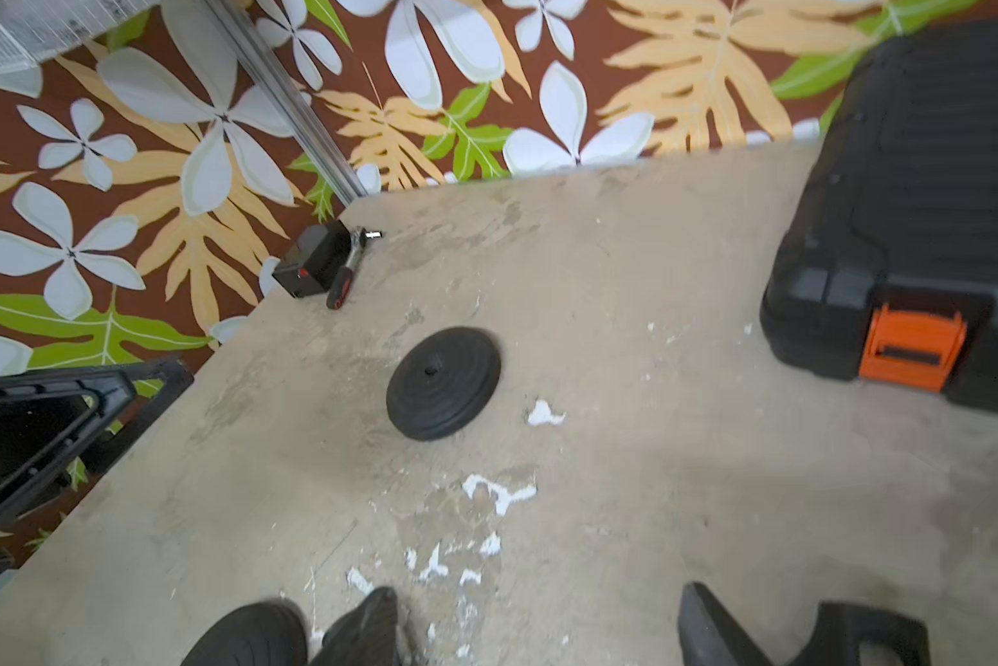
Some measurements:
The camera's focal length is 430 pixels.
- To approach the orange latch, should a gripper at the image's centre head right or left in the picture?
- Right.
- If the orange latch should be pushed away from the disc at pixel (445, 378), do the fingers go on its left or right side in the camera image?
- Left.
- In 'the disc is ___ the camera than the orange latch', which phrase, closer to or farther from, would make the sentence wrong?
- Closer to.
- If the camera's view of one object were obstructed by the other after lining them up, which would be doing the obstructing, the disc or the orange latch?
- The orange latch.
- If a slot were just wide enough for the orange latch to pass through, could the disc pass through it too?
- No.
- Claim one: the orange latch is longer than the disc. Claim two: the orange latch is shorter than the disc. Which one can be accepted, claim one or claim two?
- Claim two.
